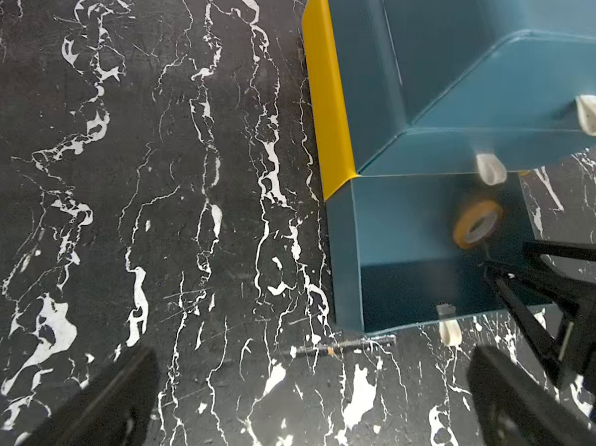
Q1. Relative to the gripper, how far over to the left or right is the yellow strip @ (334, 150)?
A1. right 15 mm

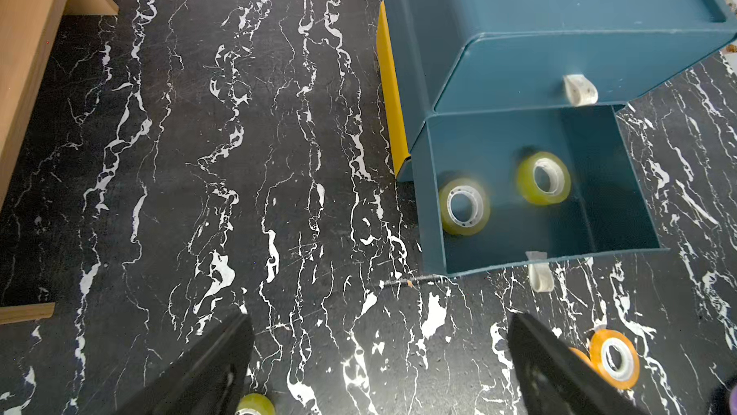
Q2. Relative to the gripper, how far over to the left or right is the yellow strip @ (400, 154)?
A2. right 20 mm

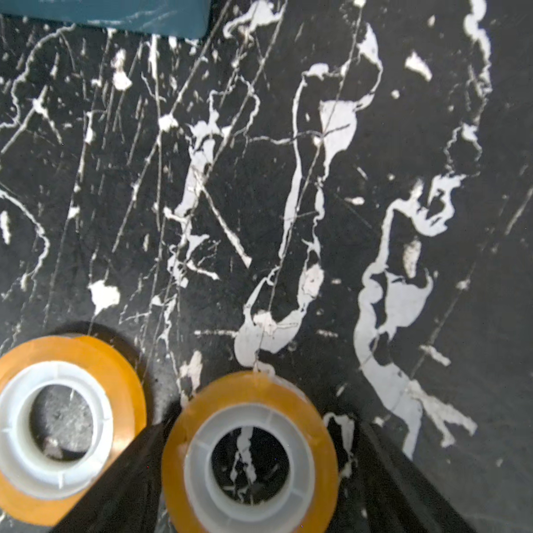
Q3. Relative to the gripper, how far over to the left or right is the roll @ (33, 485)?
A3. left 74 mm

